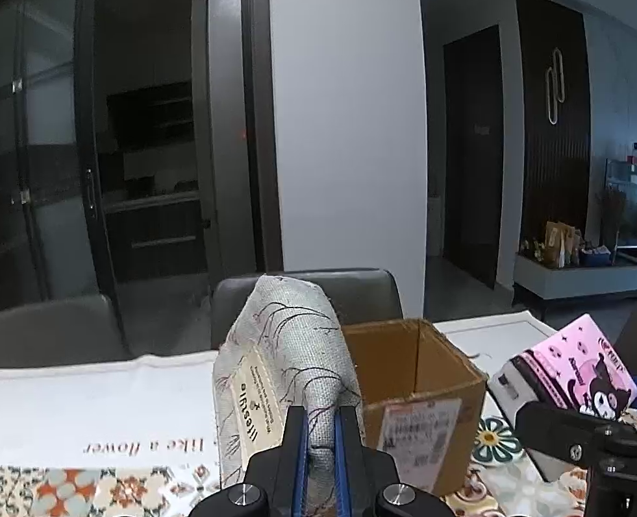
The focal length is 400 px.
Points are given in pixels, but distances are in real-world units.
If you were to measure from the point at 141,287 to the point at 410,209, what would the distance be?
8.419 ft

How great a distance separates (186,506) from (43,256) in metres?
1.550

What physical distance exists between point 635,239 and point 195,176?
3.867m

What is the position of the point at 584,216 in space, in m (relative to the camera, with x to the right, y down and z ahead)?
(2.011, -0.394, 2.550)

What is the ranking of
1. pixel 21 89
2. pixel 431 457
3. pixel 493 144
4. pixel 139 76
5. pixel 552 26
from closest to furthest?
pixel 431 457, pixel 21 89, pixel 552 26, pixel 493 144, pixel 139 76

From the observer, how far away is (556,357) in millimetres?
139

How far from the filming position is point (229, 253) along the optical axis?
5.544 feet

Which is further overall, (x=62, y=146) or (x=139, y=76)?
(x=139, y=76)

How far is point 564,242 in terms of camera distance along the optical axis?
7.227ft

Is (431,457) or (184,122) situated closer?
(431,457)

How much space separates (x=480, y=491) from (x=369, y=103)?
135.1cm

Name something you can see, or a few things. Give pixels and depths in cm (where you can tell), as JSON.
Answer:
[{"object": "pack", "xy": [572, 372], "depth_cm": 13.5}, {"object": "grey fabric tissue pouch", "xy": [283, 359], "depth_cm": 13.7}, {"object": "open cardboard box", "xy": [416, 388]}]

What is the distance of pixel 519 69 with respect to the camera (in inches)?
88.77

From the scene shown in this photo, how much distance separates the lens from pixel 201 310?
2679 millimetres

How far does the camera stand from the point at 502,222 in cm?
274.3

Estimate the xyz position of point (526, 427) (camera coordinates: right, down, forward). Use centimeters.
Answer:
(7.8, 6.1, 12.5)

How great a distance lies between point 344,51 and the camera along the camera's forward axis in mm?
1350

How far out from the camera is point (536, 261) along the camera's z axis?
2.310m
